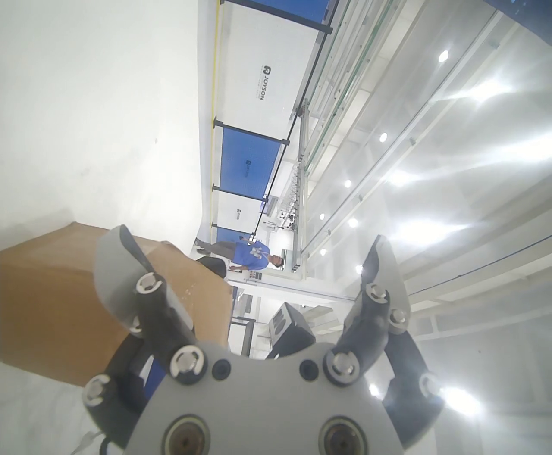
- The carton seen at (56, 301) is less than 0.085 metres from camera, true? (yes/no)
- no
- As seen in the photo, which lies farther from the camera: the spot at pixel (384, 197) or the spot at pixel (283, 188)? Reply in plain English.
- Ranking the spot at pixel (384, 197) and the spot at pixel (283, 188) by depth, the farther comes out as the spot at pixel (283, 188).
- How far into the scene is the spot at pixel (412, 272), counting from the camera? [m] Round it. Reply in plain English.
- The image puts the spot at pixel (412, 272) at a depth of 4.9 metres.
